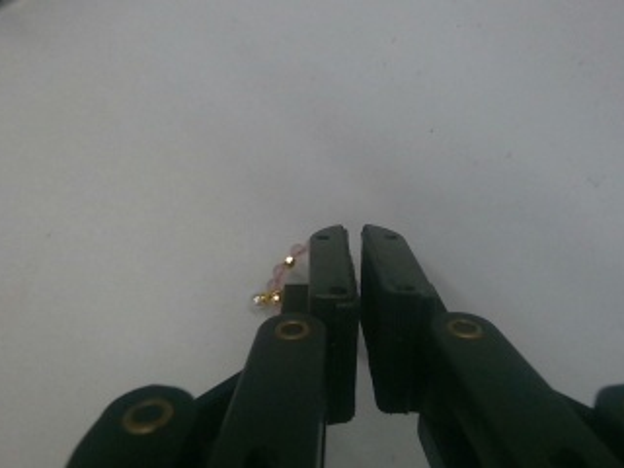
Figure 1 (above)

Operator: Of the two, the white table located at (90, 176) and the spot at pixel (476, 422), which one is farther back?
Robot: the white table located at (90, 176)
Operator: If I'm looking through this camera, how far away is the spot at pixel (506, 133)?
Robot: around 0.140 metres
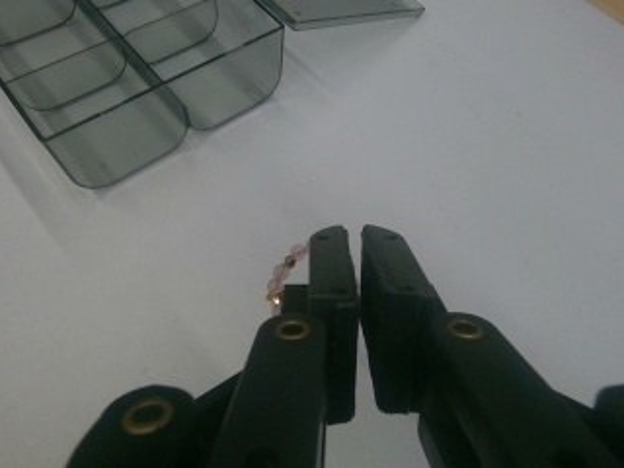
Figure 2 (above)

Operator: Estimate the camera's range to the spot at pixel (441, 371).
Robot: around 0.065 metres
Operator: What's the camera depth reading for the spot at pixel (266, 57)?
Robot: around 0.214 metres
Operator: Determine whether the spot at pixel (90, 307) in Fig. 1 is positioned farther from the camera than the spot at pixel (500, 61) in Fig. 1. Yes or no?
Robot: no
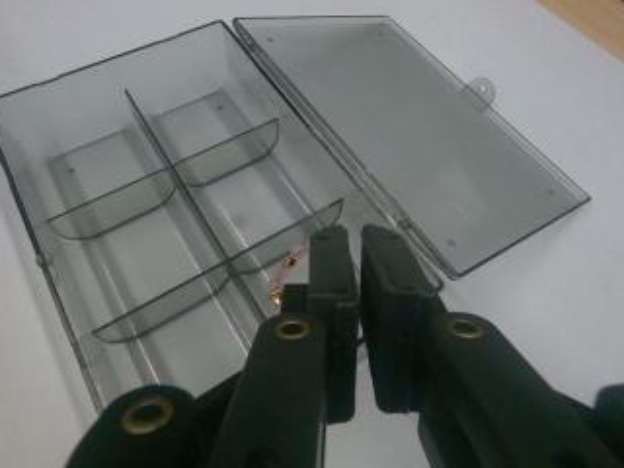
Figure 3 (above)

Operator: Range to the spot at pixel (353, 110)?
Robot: around 0.260 metres
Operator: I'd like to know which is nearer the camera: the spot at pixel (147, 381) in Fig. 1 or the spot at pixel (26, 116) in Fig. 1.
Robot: the spot at pixel (147, 381) in Fig. 1
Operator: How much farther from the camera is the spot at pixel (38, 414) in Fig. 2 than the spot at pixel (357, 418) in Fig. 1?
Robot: 0.052 metres
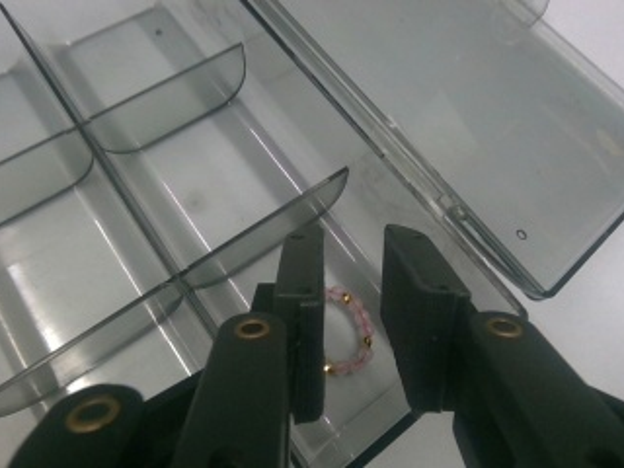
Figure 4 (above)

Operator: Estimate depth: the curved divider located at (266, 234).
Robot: around 0.130 metres
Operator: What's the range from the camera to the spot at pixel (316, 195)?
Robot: around 0.129 metres
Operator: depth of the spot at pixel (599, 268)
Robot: around 0.153 metres
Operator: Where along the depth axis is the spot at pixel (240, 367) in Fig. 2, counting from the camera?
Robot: around 0.177 metres
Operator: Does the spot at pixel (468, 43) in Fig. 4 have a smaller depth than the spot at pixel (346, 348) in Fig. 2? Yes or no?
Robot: no
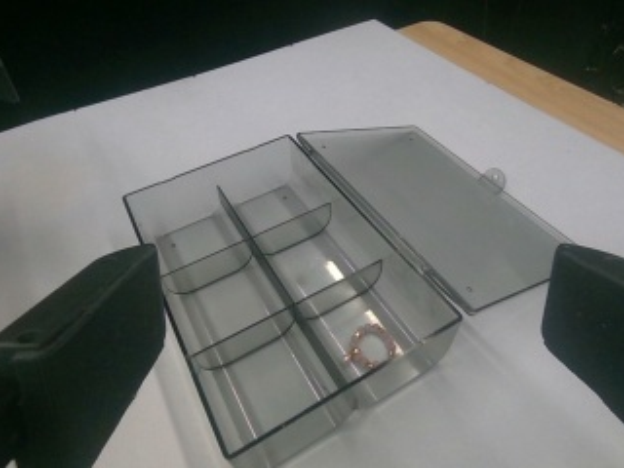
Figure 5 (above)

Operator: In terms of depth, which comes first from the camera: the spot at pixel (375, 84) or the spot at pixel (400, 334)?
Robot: the spot at pixel (400, 334)
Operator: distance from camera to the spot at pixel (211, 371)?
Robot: around 0.237 metres
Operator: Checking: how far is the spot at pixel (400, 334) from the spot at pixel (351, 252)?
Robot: around 0.066 metres
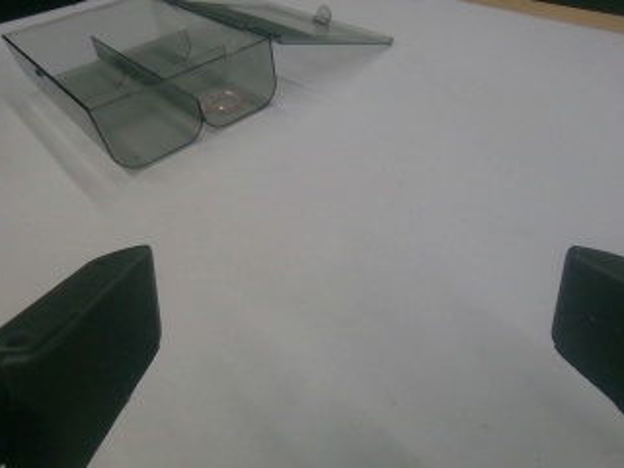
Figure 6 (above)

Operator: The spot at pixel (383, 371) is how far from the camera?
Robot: around 0.154 metres
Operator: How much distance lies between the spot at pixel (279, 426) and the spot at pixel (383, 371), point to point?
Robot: around 0.041 metres
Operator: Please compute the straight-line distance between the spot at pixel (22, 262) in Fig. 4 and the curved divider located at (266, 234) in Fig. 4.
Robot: around 0.082 metres
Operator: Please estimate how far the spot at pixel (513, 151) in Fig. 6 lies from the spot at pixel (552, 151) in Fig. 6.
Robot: around 0.021 metres
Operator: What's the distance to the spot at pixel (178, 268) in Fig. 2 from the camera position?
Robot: around 0.194 metres
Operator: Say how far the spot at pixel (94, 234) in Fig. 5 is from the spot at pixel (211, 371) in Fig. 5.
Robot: around 0.154 metres
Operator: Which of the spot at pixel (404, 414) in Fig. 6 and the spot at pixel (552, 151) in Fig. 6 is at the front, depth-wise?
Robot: the spot at pixel (404, 414) in Fig. 6
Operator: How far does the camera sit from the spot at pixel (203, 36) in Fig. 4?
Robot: around 0.174 metres
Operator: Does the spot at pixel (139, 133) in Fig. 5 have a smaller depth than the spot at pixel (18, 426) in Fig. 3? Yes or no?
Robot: no
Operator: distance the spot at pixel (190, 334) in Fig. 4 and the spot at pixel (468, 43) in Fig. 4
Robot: around 0.165 metres
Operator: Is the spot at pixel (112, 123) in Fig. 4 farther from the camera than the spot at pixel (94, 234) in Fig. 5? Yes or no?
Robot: no
